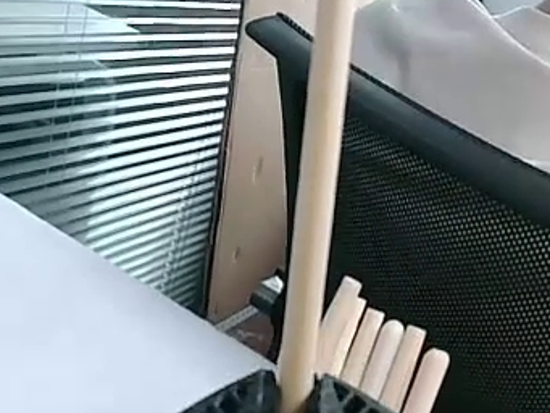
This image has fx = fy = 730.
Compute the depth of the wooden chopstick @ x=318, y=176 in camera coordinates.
4.9 inches
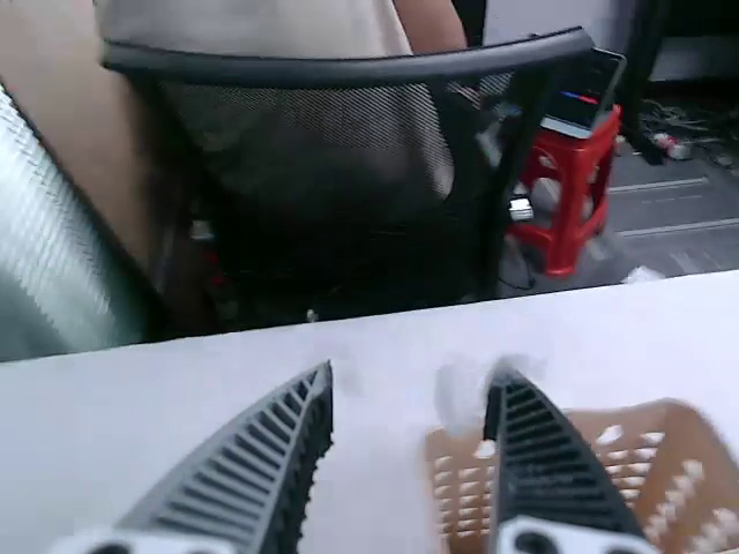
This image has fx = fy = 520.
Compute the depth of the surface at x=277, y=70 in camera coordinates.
20.5 inches
